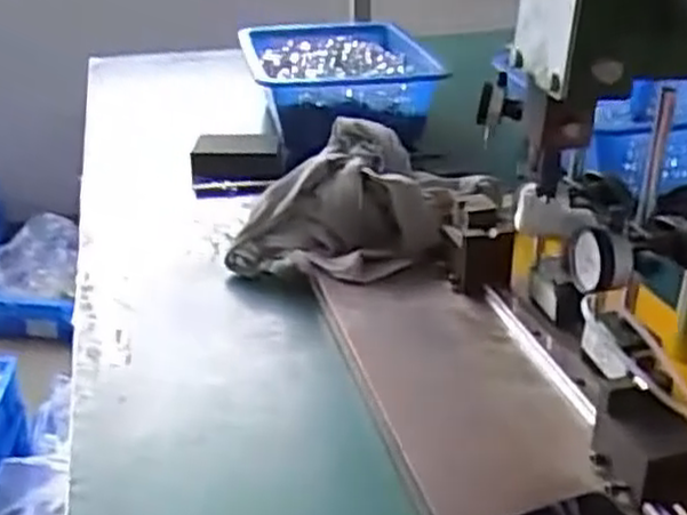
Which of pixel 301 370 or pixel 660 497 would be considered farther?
pixel 301 370

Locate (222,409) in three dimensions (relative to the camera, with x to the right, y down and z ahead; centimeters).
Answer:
(-8.3, 10.3, 58.8)

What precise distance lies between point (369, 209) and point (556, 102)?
1.002 ft

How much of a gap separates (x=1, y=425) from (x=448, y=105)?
1.115 m

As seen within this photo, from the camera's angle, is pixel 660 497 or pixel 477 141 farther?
pixel 477 141

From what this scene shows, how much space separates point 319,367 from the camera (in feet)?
2.013

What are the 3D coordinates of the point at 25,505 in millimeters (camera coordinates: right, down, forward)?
(-502, 391, 1371)

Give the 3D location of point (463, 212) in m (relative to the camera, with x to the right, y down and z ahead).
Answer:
(0.097, -0.036, 0.689)

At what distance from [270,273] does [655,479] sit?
0.406m

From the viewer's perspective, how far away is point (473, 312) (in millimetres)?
664

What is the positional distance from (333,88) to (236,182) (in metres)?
0.176

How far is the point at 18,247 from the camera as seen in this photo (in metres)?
2.259

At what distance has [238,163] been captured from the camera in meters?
0.999

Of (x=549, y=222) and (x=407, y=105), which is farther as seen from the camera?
(x=407, y=105)

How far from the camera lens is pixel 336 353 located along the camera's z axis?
62.7 cm

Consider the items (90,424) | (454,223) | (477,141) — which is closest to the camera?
(90,424)

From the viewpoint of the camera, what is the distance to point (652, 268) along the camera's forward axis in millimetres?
485

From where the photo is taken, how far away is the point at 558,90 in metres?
0.451

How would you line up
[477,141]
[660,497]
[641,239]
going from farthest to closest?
[477,141], [641,239], [660,497]

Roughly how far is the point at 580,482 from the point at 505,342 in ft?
0.498

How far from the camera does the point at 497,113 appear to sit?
0.768 m

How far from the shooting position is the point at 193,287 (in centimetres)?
75.2

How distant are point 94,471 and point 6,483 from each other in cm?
93.5
